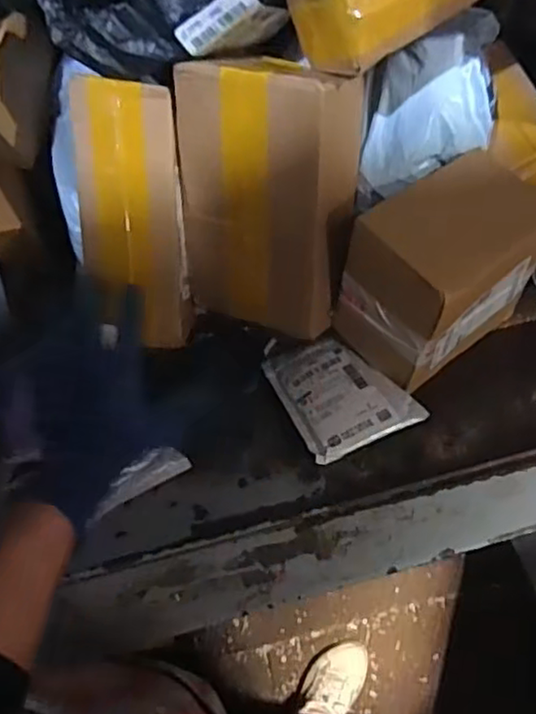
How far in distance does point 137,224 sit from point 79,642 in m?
0.372

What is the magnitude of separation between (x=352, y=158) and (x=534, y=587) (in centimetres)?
104.4

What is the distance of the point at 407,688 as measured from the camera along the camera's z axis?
1215 millimetres

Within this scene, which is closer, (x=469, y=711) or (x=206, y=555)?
(x=206, y=555)

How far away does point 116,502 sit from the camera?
1.964ft

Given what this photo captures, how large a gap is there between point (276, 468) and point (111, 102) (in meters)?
0.363

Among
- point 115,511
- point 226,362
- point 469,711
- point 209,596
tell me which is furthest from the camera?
point 469,711

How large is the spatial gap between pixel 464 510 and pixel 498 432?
0.274 ft

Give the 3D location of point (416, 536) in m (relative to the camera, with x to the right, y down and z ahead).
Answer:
(0.125, 0.152, 0.535)

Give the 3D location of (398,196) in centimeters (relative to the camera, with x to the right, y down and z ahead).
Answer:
(11.8, -14.4, 58.0)

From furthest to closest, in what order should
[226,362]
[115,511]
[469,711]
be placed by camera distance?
[469,711]
[226,362]
[115,511]

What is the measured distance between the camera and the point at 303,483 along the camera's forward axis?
582mm

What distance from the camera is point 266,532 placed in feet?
1.825

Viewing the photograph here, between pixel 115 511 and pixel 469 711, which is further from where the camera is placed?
pixel 469 711

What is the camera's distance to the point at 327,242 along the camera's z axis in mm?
617

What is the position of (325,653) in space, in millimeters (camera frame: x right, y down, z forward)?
(116, 584, 1259)

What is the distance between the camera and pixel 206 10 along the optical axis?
55.0cm

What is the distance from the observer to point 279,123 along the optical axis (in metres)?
0.563

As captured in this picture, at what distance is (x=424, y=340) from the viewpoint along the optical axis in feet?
1.844

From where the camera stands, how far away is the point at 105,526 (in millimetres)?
592

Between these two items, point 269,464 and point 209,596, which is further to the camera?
point 269,464

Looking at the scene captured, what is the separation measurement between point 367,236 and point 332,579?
0.292 metres

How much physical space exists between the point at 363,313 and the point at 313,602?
2.877ft
